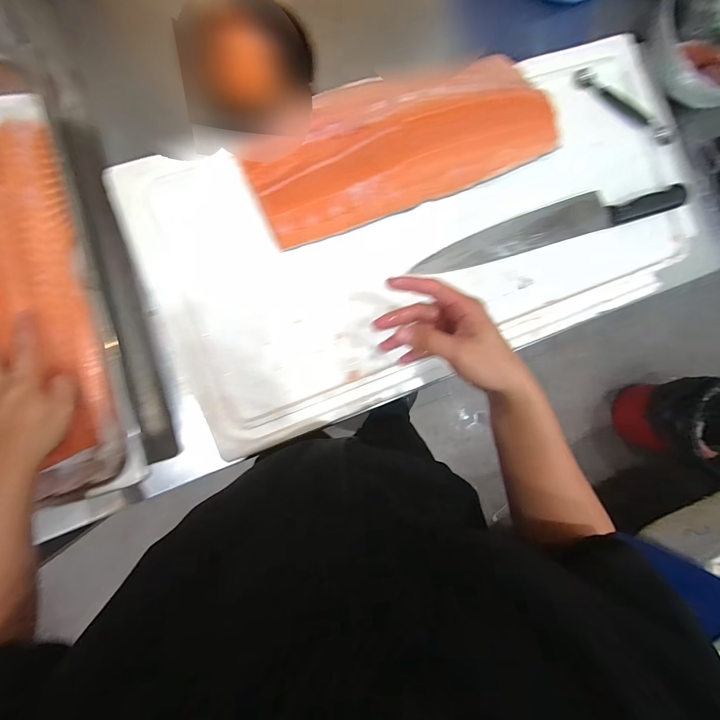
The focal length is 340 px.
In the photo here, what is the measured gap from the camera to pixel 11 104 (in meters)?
0.41

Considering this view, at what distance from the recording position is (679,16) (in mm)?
512

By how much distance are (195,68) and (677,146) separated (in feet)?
2.31

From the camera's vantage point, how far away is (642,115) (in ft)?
1.68

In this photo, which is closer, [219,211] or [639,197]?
[219,211]

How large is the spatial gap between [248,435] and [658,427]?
1.62m

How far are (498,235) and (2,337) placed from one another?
2.023ft

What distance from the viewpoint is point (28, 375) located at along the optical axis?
36.3cm

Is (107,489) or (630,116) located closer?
(107,489)

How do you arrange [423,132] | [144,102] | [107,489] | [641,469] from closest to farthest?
[107,489]
[423,132]
[144,102]
[641,469]

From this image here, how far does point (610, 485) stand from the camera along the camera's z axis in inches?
59.76

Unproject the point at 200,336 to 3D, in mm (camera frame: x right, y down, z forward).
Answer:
(-196, -29, 416)

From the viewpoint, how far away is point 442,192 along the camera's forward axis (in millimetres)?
465

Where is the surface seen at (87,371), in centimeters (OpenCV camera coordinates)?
(-31.9, 1.4, 39.6)

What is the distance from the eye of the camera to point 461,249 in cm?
48.1

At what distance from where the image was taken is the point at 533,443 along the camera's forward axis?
0.32 metres

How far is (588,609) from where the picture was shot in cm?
26.2

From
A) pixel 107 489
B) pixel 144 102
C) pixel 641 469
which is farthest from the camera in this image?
pixel 641 469

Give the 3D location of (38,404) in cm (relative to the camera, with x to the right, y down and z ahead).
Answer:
(-33.5, 4.7, 35.3)

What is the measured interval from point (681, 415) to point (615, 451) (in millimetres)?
296

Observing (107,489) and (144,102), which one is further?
(144,102)

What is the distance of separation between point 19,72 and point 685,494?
2.08 m

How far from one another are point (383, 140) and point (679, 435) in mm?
1560
